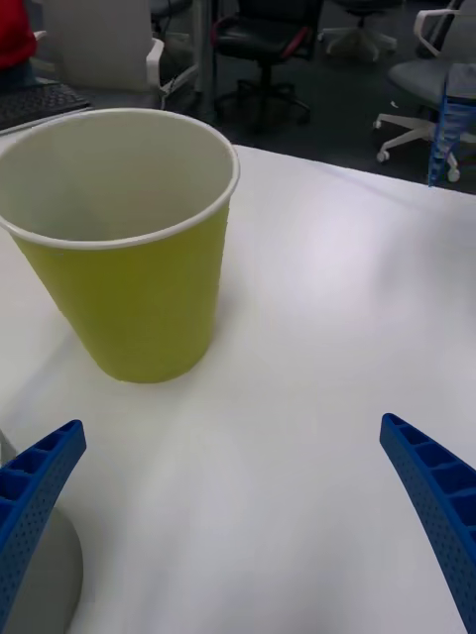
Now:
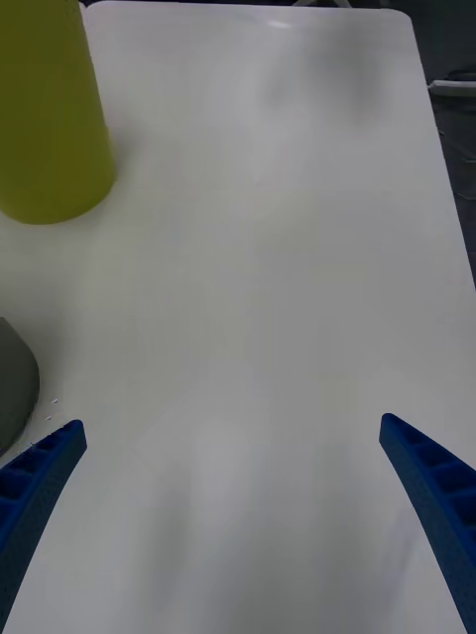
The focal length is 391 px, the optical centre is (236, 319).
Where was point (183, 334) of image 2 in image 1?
[249, 573]
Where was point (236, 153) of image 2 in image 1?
[336, 340]
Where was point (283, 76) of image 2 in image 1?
[394, 258]
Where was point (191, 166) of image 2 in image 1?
[288, 346]
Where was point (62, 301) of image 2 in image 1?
[126, 487]
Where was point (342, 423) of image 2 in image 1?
out of view
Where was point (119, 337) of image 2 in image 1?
[177, 555]
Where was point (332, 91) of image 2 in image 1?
[445, 286]
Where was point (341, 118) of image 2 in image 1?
[453, 321]
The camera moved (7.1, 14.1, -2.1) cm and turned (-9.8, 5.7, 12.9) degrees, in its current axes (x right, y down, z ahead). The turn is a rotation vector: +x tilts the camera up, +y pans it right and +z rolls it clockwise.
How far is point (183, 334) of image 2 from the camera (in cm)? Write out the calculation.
Match in image 1: (249, 573)
Lens distortion: small
With the camera's turn undone = (249, 573) rotated by (9.8, -5.7, -12.9) degrees = (255, 482)
Parallax in y = 482 - 334 = 148 px
Pixels from centre = 482 - 319 = 163 px
Depth = (focal length × move down - pixels from centre × move ahead) / parallax = (391 × 14.1 - 163 × (-2.1)) / 148 = (5513.1 - (-342.3)) / 148 = 5855.4 / 148 = 39.6 cm
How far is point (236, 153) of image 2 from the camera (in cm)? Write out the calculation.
Match in image 1: (336, 340)
Lens distortion: small
With the camera's turn undone = (336, 340) rotated by (9.8, -5.7, -12.9) degrees = (291, 255)
Parallax in y = 255 - 153 = 102 px
Pixels from centre = 255 - 319 = -64 px
Depth = (focal length × move down - pixels from centre × move ahead) / parallax = (391 × 14.1 - (-64) × (-2.1)) / 102 = (5513.1 - 134.4) / 102 = 5378.7 / 102 = 52.7 cm
